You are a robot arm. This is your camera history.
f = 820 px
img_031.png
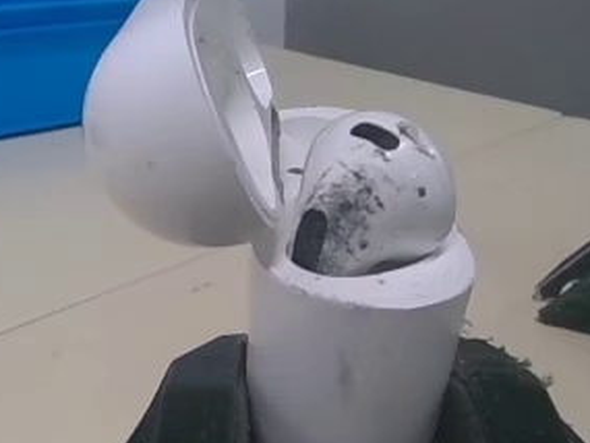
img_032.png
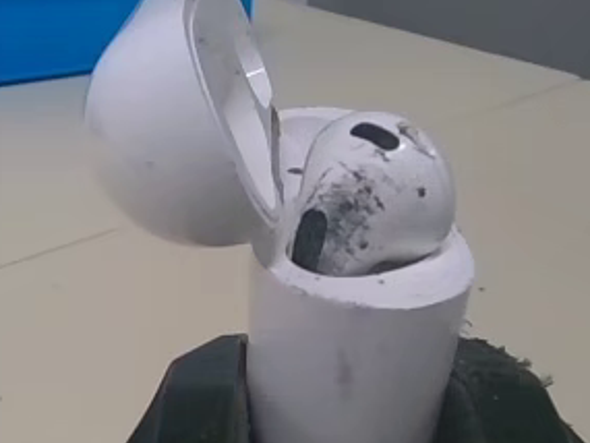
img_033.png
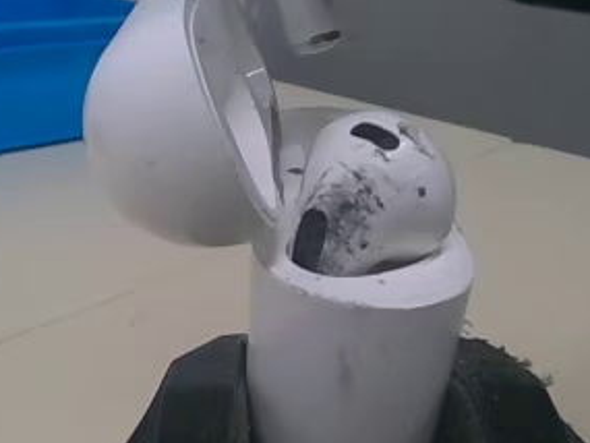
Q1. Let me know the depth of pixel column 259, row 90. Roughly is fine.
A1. Roughly 8 cm.

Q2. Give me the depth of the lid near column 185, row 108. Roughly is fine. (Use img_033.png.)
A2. Roughly 7 cm.

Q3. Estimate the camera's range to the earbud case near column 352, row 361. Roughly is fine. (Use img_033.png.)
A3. Roughly 7 cm.

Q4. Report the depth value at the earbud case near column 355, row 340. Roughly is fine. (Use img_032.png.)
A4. Roughly 7 cm.

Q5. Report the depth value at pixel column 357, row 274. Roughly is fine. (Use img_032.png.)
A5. Roughly 7 cm.

